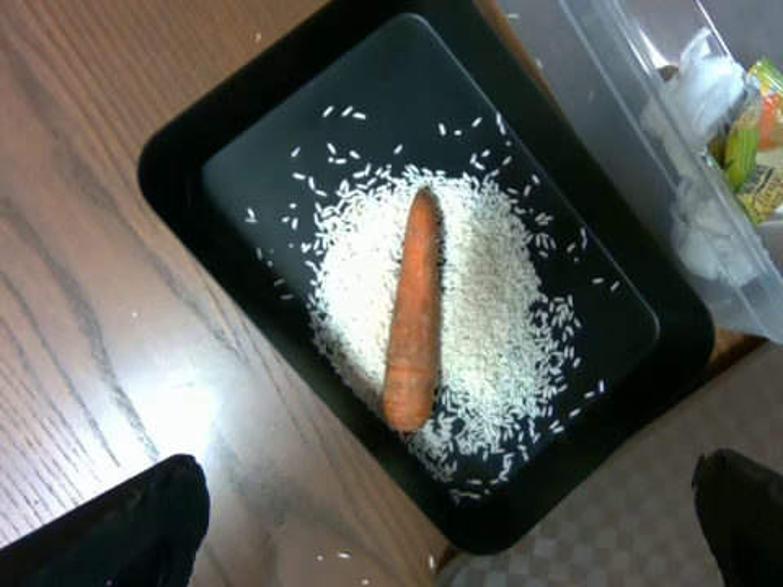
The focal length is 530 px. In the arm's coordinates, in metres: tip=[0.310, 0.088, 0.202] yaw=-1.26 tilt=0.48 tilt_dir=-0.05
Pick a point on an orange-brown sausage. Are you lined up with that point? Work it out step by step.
Orange-brown sausage: at (410, 310)
Where the gripper would land: (377, 349)
Gap right in the image ≈ 0.016 m
Gap up in the image ≈ 0.023 m
Image right, in the arm's axes = (cos(yaw), sin(yaw)) = (cos(-1.26), sin(-1.26)) = (0.306, -0.952)
Image up, in the arm's axes = (-sin(yaw), cos(yaw)) = (0.952, 0.306)
Move = gap right * image right + gap up * image up = 0.016 * (0.306, -0.952) + 0.023 * (0.952, 0.306) = (0.027, -0.008) m
Goal = tip + move = (0.310, 0.088) + (0.027, -0.008) = (0.337, 0.080) m
Distance to move = sqrt(0.027^2 + (-0.008)^2) = 0.028 m
Lined up (within 0.02 m)? 0.028 >= 0.02, so no
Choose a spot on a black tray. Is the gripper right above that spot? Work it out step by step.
Black tray: at (183, 147)
Where the gripper would land: (377, 349)
Gap right in the image ≈ -0.098 m
Gap up in the image ≈ 0.104 m
Image right, in the arm's axes = (cos(yaw), sin(yaw)) = (cos(-1.26), sin(-1.26)) = (0.306, -0.952)
Image up, in the arm's axes = (-sin(yaw), cos(yaw)) = (0.952, 0.306)
Move = gap right * image right + gap up * image up = -0.098 * (0.306, -0.952) + 0.104 * (0.952, 0.306) = (0.069, 0.125) m
Goal = tip + move = (0.310, 0.088) + (0.069, 0.125) = (0.379, 0.213) m
Distance to move = sqrt(0.069^2 + 0.125^2) = 0.143 m
Lined up (within 0.02 m)? 0.143 >= 0.02, so no
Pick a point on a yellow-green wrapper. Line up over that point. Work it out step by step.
Yellow-green wrapper: at (772, 139)
Where the gripper would land: (377, 349)
Gap right in the image ≈ 0.202 m
Gap up in the image ≈ 0.116 m
Image right, in the arm's axes = (cos(yaw), sin(yaw)) = (cos(-1.26), sin(-1.26)) = (0.306, -0.952)
Image up, in the arm's axes = (-sin(yaw), cos(yaw)) = (0.952, 0.306)
Move = gap right * image right + gap up * image up = 0.202 * (0.306, -0.952) + 0.116 * (0.952, 0.306) = (0.172, -0.157) m
Goal = tip + move = (0.310, 0.088) + (0.172, -0.157) = (0.482, -0.069) m
Distance to move = sqrt(0.172^2 + (-0.157)^2) = 0.233 m
Lined up before the move (within 0.02 m)? 0.233 >= 0.02, so no
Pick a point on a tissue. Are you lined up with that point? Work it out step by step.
Tissue: at (705, 229)
Where the gripper would land: (377, 349)
Gap right in the image ≈ 0.160 m
Gap up in the image ≈ 0.066 m
Image right, in the arm's axes = (cos(yaw), sin(yaw)) = (cos(-1.26), sin(-1.26)) = (0.306, -0.952)
Image up, in the arm's axes = (-sin(yaw), cos(yaw)) = (0.952, 0.306)
Move = gap right * image right + gap up * image up = 0.160 * (0.306, -0.952) + 0.066 * (0.952, 0.306) = (0.112, -0.132) m
Goal = tip + move = (0.310, 0.088) + (0.112, -0.132) = (0.422, -0.044) m
Distance to move = sqrt(0.112^2 + (-0.132)^2) = 0.173 m
Lined up (within 0.02 m)? 0.173 >= 0.02, so no
